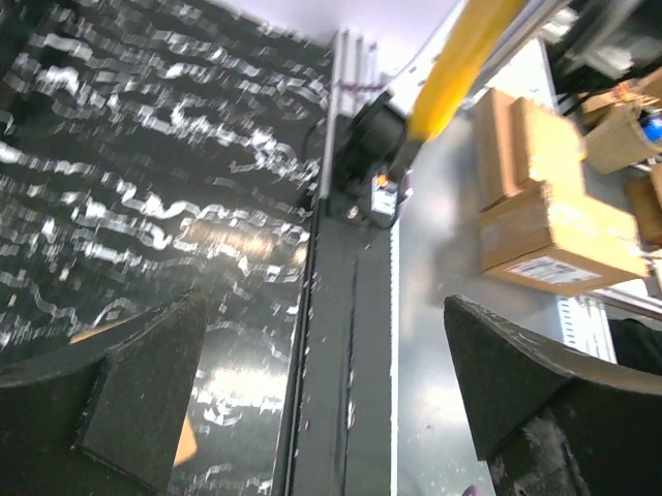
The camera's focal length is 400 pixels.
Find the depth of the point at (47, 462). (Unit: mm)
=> 67
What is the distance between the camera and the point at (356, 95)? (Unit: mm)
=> 705
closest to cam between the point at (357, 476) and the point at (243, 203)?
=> point at (357, 476)
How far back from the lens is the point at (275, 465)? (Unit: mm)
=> 430
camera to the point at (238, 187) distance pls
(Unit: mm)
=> 541
